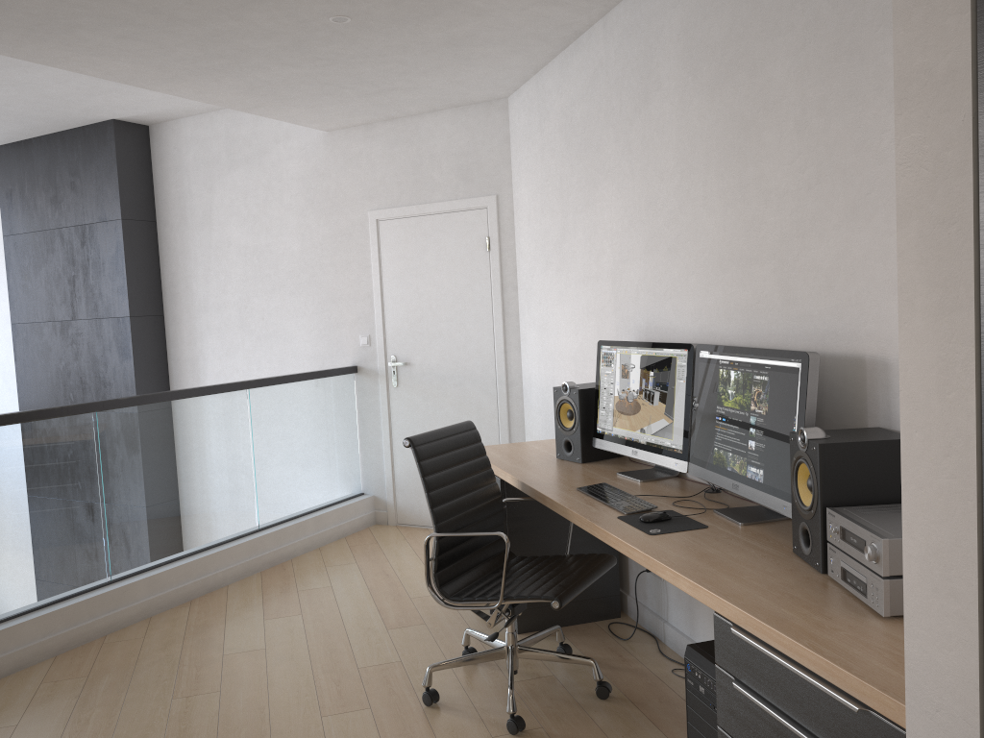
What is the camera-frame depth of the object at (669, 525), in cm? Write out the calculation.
Edges: (618, 517), (707, 526)
Actual size parallel to the image plane ≈ 28.1 cm
Apparent size = √((707 - 618)² + (526 - 517)²) = 89 px
Focal length ≈ 850 px
Depth = focal length × actual size / apparent size = 850 × 28.1 / 89 = 268.4 cm
